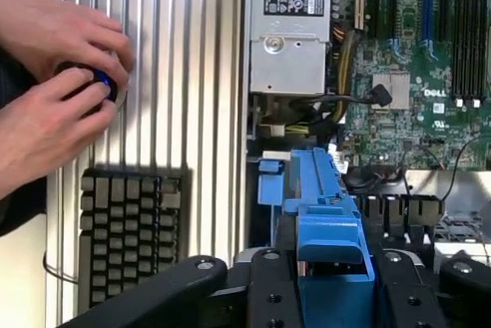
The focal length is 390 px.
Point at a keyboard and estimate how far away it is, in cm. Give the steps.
Pixel: (130, 211)
Edges: (80, 241), (179, 245)
Size in pixels = √((179 - 80)² + (245 - 241)²) = 99 px
Actual size ≈ 11.9 cm
Distance from the camera = focal length × actual size / size in pixels = 390 × 11.9 / 99 = 46.9 cm
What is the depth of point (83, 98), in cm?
42.0
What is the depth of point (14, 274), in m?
0.578
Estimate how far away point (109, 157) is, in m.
0.505
